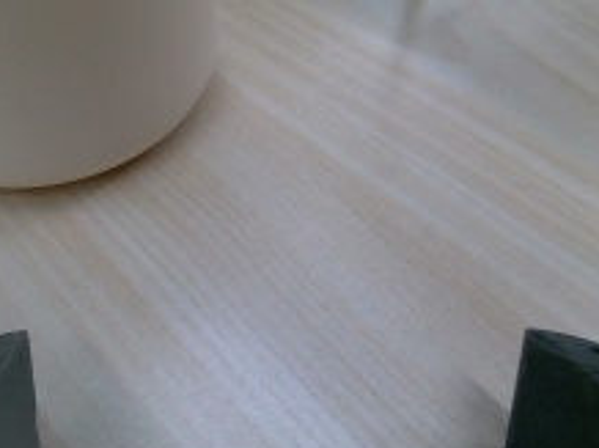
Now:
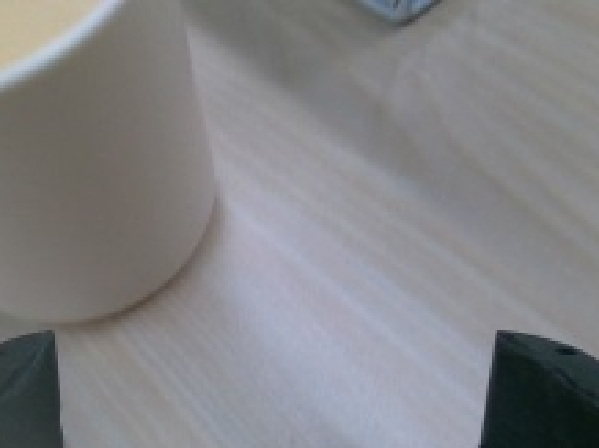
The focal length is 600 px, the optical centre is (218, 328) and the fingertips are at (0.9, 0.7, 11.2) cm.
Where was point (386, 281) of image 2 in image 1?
[434, 169]
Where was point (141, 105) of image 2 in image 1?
out of view
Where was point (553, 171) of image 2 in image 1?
out of view
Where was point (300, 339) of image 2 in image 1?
[326, 228]
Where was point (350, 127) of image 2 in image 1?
[378, 12]
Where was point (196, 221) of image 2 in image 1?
[190, 91]
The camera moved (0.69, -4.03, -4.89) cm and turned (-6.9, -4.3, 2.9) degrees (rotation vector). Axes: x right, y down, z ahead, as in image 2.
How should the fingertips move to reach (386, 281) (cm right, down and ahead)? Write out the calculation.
Same point in image 1: (434, 169)
Lens distortion: small
Without the rotation = (434, 169) rotated by (6.9, 4.3, -2.9) degrees = (486, 69)
Shift in y = 69 − 281 = -212 px
Pixels from centre = 69 − 328 = -259 px
Depth = (focal length × move down − pixels from centre × move ahead) ÷ shift = (600 × (-4.03) − (-259) × (-4.89)) ÷ (-212) = (-2418 − 1266.51) ÷ (-212) = -3684.51 ÷ (-212) = 17.4 cm
Right of the camera = (x − centre x) × depth ÷ focal length = (386 − 218) × 17.4 ÷ 600 = 4.9 cm
Down from the camera = (y − centre y) × depth ÷ focal length = (281 − 328) × 17.4 ÷ 600 = -1.4 cm
Offset = (right, down, depth) − fingertips = (4.9, -1.4, 17.4) − (0.9, 0.7, 11.2) = (4.0, -2.1, 6.2) cm
Is that point where the fingertips would close? no
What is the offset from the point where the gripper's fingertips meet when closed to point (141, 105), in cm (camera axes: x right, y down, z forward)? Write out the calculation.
Same point in image 1: out of view, so can't triangulate
Estimated depth ≈ 11.8 cm
Right of the camera = (x − centre x) × depth ÷ focal length = (141 − 218) × 11.8 ÷ 600 = -1.5 cm
Down from the camera = (y − centre y) × depth ÷ focal length = (105 − 328) × 11.8 ÷ 600 = -4.4 cm
Offset = (right, down, depth) − fingertips = (-1.5, -4.4, 11.8) − (0.9, 0.7, 11.2) = (-2.4, -5.1, 0.6) cm
Is that point where the fingertips would close? no
